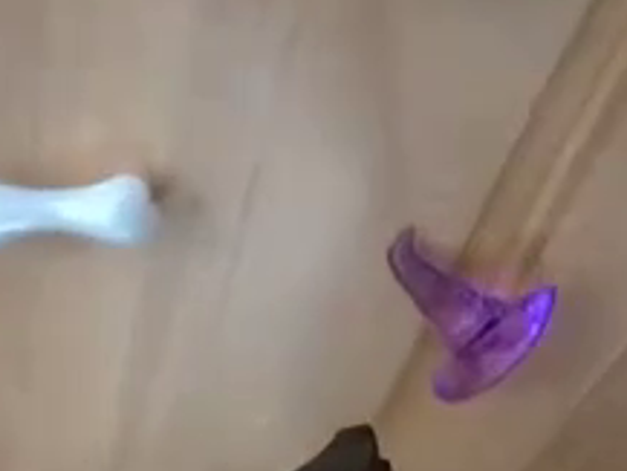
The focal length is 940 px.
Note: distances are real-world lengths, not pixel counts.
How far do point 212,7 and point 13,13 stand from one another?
2.2cm

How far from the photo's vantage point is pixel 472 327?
13.2cm

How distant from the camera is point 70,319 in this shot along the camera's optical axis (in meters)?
0.141

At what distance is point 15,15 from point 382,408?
7.7 cm

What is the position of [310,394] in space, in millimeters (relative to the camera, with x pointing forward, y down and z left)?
(148, 25, 0)

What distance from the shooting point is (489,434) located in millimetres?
151

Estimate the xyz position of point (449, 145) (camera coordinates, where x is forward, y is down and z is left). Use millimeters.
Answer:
(116, -11, -17)

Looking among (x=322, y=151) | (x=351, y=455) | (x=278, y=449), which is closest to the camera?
(x=351, y=455)

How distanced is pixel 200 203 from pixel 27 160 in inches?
0.84

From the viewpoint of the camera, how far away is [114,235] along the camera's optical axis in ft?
0.412

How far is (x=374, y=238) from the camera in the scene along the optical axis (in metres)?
0.126

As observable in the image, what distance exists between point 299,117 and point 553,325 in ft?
0.160

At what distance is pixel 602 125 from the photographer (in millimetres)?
112

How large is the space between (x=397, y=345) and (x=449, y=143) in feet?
0.119

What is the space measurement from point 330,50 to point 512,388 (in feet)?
0.206

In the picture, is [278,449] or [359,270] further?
[278,449]

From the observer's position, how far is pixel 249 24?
109mm

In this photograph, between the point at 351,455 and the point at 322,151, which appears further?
the point at 322,151

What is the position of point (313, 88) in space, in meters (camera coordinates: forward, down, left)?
(0.113, -0.017, -0.001)

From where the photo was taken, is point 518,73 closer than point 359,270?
Yes

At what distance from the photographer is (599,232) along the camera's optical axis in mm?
123

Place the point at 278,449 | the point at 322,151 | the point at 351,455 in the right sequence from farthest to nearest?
1. the point at 278,449
2. the point at 322,151
3. the point at 351,455

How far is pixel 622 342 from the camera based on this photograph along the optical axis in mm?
135
